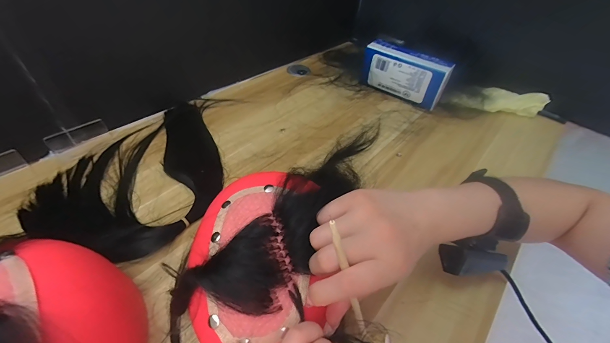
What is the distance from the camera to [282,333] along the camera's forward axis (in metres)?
0.217

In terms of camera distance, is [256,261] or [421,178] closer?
[256,261]

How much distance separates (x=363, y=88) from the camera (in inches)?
25.74

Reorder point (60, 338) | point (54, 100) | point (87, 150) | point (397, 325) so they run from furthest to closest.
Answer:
1. point (87, 150)
2. point (54, 100)
3. point (397, 325)
4. point (60, 338)

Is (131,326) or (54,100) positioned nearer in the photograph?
(131,326)

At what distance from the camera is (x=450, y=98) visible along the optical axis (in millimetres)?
627

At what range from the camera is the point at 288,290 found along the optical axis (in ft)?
0.714

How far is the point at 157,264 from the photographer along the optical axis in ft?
1.079

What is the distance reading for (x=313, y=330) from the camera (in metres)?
0.209

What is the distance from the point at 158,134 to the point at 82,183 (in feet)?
0.436

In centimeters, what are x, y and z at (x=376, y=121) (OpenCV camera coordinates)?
(14.2, -9.8, 55.5)

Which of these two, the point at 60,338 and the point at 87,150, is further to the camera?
the point at 87,150

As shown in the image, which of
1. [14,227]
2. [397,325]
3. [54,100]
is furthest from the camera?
[54,100]

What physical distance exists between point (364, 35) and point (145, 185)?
29.14 inches

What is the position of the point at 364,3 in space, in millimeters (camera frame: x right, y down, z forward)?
(159, -450, 757)

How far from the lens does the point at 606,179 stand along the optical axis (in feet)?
1.934

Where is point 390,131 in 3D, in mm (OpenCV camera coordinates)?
(166, -79, 550)

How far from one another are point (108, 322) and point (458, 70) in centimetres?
75.4

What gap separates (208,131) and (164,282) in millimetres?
274

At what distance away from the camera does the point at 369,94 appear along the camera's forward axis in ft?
2.100

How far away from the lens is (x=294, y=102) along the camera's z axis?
590mm

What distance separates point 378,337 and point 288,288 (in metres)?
0.137

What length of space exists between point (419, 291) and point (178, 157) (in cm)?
38.7
